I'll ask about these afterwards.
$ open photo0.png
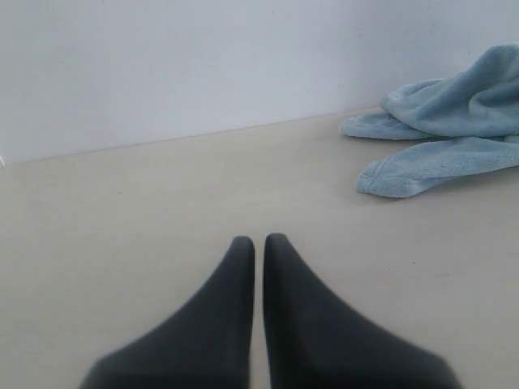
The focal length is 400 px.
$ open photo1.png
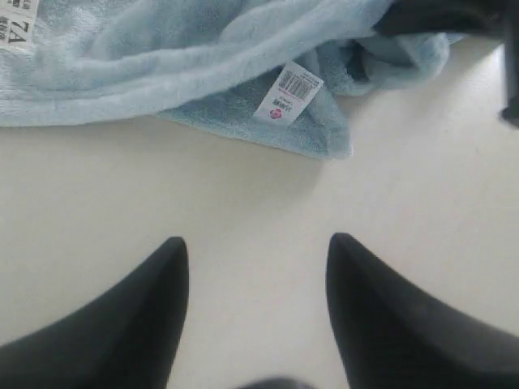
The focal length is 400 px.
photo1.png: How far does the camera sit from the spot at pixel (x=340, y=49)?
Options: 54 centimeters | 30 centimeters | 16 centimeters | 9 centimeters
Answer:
30 centimeters
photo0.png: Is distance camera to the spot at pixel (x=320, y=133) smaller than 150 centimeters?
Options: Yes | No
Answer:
Yes
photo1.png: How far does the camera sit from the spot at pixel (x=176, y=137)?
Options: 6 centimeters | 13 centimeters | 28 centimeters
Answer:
28 centimeters
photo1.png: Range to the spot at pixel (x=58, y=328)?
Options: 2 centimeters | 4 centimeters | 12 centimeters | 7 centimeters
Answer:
7 centimeters
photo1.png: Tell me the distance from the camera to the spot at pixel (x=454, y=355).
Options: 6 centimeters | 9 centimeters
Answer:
6 centimeters
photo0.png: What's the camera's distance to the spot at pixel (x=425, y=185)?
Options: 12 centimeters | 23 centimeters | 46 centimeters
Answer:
46 centimeters
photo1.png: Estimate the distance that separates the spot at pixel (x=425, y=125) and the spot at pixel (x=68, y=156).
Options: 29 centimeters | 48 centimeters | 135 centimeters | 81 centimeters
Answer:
29 centimeters
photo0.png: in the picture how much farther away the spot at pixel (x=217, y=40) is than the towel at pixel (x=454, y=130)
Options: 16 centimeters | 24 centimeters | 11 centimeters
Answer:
11 centimeters
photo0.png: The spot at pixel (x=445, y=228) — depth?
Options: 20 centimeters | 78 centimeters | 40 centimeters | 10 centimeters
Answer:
40 centimeters
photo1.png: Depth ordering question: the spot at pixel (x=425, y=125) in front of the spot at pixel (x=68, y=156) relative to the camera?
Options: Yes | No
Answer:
No
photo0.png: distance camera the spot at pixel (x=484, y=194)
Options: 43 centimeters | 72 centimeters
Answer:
43 centimeters
